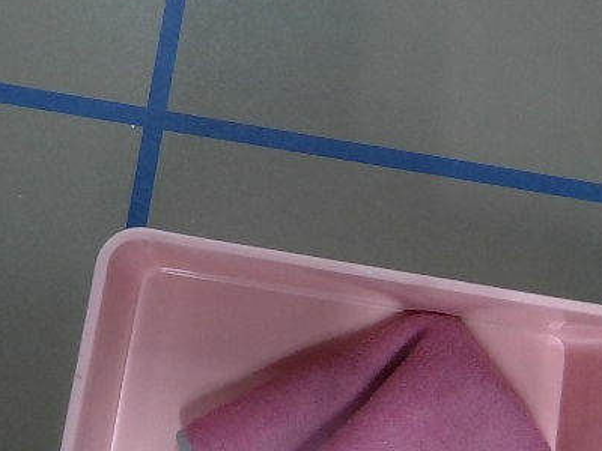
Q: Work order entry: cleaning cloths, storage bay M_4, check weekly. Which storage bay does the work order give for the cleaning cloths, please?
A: Storage bay M_4
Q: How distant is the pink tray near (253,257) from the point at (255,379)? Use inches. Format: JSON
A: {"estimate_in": 4.5}
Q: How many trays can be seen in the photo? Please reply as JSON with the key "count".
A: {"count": 1}
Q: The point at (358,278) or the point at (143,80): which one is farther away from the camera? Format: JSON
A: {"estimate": "point at (143,80)"}
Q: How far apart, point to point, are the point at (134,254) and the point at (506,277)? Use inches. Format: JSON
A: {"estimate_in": 8.0}
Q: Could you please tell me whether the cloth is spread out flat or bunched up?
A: The cloth is bunched up, with a deep crease in it.
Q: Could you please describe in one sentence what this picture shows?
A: A pink tray holding a crumpled magenta cloth sits on a grey surface marked with crossing blue lines.
